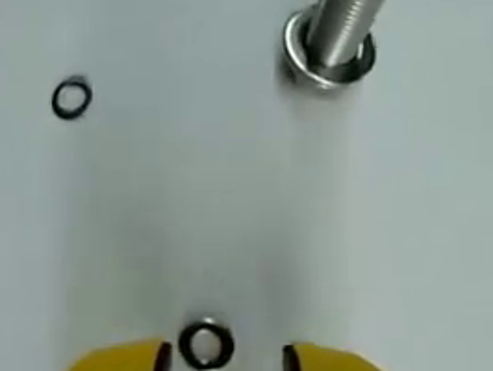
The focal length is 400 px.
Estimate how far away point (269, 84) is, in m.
0.151
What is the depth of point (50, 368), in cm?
12.6
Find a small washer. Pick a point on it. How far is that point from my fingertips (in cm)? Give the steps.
Where the fingertips would meet: at (222, 357), depth ~ 12.5 cm
Small washer: at (75, 84), depth ~ 15.3 cm
Forward = object depth - fingertip depth = 15.3 - 12.5 = 2.8 cm
Right of the fingertips ~ -6.0 cm
Down from the fingertips ~ -10.0 cm
Straight-line distance = sqrt(forward**2 + right**2 + down**2) = sqrt(2.8**2 + (-6.0)**2 + (-10.0)**2) = 12.0 cm
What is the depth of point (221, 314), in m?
0.131
